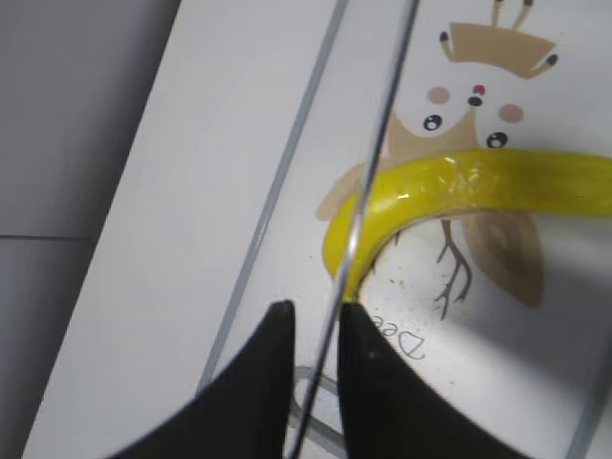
| the banana at 528,181 left or right of hand | right |
| wrist image vertical delta from the gripper axis to the banana at 528,181 (cm) | up 0.5 |
